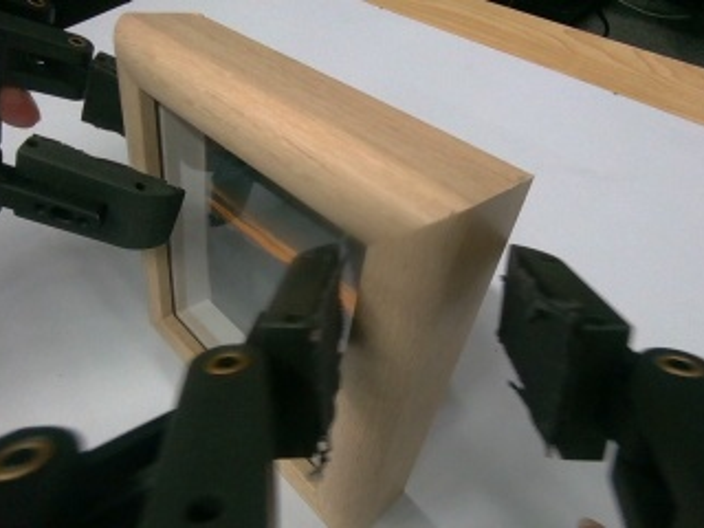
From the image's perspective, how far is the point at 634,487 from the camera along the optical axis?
0.063 metres

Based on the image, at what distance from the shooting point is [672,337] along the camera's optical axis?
18.3cm

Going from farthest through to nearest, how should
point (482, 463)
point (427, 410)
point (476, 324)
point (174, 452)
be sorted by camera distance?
point (476, 324)
point (482, 463)
point (427, 410)
point (174, 452)

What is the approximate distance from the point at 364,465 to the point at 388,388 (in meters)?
0.029

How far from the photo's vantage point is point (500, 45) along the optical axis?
1.216 feet

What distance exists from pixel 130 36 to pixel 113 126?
0.251ft

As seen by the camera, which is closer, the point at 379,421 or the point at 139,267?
the point at 379,421

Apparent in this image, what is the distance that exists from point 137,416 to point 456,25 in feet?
1.218

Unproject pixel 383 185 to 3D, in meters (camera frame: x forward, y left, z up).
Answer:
(0.074, -0.005, 0.012)

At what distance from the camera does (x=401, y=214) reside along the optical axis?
71 millimetres

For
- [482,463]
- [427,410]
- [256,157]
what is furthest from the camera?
[482,463]

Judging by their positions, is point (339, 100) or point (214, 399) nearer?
point (214, 399)

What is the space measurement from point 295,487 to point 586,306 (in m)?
0.121

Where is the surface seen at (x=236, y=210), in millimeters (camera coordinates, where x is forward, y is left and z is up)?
(133, 32, 15)

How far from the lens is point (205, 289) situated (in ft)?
0.608

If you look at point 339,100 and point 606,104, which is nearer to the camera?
point 339,100

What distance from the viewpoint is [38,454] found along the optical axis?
2.27 inches

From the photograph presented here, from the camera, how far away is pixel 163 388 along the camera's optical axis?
0.648 ft

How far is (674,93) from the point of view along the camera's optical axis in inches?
12.21

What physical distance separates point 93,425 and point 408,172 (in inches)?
6.97

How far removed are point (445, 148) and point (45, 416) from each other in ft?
0.641

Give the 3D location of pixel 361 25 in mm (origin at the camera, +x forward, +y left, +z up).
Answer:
(371, -8, 186)

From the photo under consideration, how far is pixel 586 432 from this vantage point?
0.076m
